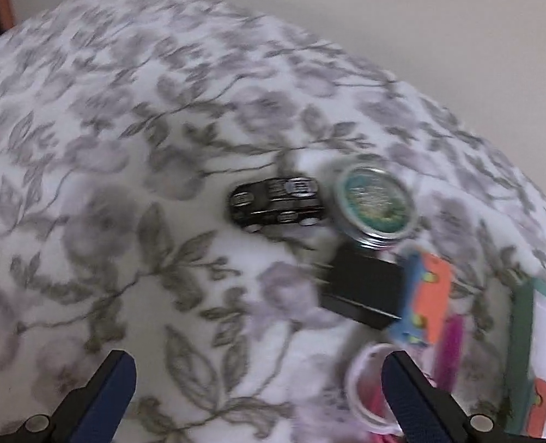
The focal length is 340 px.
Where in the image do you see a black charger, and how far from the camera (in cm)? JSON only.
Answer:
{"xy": [361, 292], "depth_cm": 20.6}

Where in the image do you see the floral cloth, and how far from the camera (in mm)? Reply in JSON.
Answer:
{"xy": [40, 243], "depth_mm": 211}

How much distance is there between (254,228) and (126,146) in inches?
5.48

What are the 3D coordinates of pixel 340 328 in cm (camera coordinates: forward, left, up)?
(21.8, -4.7, -7.2)

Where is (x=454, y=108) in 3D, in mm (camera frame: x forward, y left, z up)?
(377, -238, 155)

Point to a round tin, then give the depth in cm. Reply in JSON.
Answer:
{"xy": [375, 205], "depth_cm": 24.2}

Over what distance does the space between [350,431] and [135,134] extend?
0.967 ft

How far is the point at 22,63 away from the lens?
0.33 m

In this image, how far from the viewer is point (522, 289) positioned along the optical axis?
246 mm

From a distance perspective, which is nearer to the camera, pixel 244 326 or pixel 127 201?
pixel 244 326

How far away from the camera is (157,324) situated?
0.656ft

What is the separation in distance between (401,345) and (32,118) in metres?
0.41

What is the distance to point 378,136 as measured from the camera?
0.33 metres

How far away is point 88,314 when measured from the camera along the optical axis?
19.3 centimetres

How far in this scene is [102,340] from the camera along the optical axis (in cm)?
18.7

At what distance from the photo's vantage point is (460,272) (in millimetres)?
258

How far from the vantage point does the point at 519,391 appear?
18.6 centimetres

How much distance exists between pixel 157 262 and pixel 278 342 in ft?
0.32

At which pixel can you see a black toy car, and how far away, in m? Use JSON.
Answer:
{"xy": [277, 208], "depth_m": 0.236}

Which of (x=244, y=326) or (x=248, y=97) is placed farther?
(x=248, y=97)

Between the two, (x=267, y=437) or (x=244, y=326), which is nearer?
(x=267, y=437)
